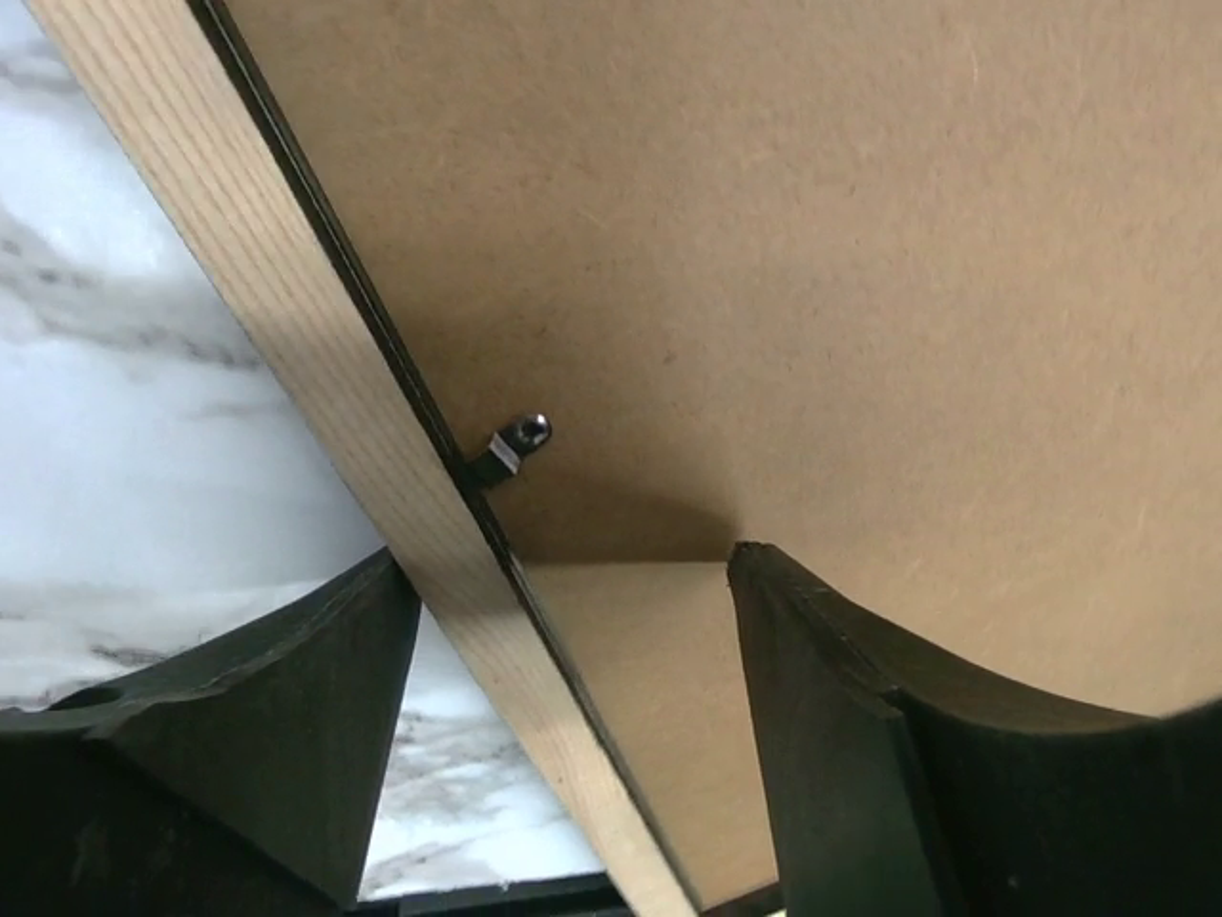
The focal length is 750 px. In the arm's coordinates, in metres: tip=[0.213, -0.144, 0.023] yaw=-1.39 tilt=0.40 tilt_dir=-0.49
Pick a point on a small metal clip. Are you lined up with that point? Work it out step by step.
Small metal clip: pixel (527, 434)
Going straight down, the gripper lands at: (579, 550)
Gap right in the image ≈ -0.008 m
Gap up in the image ≈ 0.028 m
Image right, in the arm's axes = (cos(yaw), sin(yaw)) = (cos(-1.39), sin(-1.39)) = (0.180, -0.984)
Image up, in the arm's axes = (-sin(yaw), cos(yaw)) = (0.984, 0.180)
Move = gap right × image right + gap up × image up = -0.008 × (0.180, -0.984) + 0.028 × (0.984, 0.180) = (0.026, 0.013) m
Target = tip + move = (0.213, -0.144) + (0.026, 0.013) = (0.239, -0.131) m
Length of the move = √(0.026² + 0.013²) = 0.029 m
Lined up (within 0.02 m)? 0.029 ≥ 0.02, so no
